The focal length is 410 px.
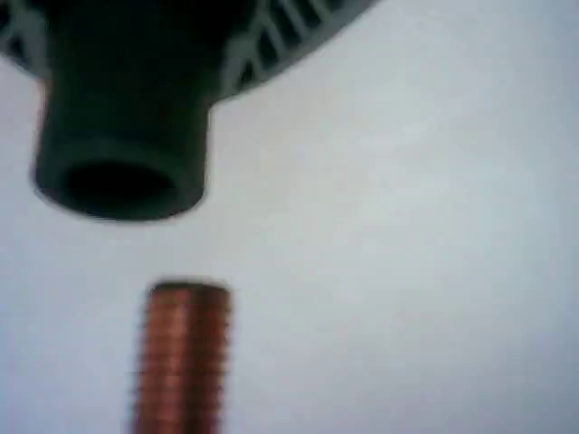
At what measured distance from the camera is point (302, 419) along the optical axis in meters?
0.191

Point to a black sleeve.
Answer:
(122,154)

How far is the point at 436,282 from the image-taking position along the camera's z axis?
0.223 metres

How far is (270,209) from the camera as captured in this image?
23.3cm

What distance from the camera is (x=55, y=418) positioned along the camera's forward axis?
0.609ft

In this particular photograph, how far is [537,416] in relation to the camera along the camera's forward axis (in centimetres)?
19.3
